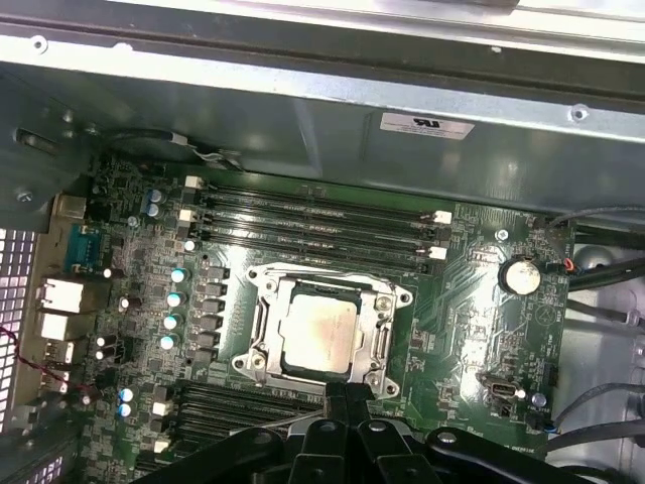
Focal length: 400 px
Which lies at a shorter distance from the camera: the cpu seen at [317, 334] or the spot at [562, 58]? The spot at [562, 58]
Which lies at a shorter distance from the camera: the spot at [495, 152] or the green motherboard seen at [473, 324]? The spot at [495, 152]
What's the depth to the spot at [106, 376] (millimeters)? 247 mm
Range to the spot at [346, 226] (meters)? 0.249 m
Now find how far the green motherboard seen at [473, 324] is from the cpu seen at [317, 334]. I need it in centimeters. 9.6 cm
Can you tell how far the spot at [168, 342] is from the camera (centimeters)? 24.7 cm
